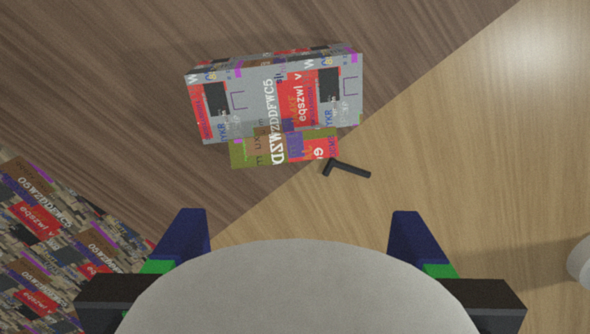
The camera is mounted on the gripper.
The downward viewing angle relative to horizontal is 61 deg.
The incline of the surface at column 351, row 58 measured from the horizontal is 0 deg.
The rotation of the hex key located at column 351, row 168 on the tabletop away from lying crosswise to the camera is 22 deg.
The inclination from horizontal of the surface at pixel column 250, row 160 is 26 deg.
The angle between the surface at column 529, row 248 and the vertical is 90 deg.
